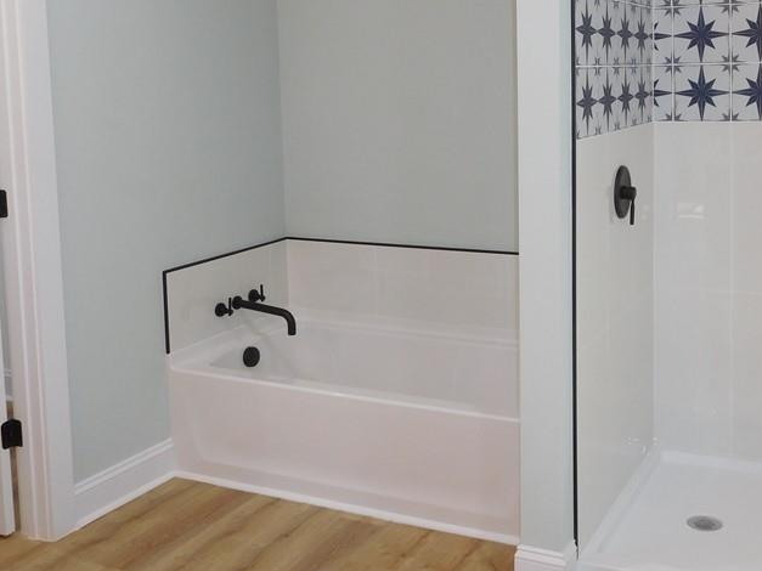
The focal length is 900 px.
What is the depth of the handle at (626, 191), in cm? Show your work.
Edge pixels: (624, 165), (624, 220)
True size ~ 17.9 cm
Size in the image = 220 - 165 = 55 px
Depth = focal length * true size / size in the image = 900 * 17.9 / 55 = 292.9 cm
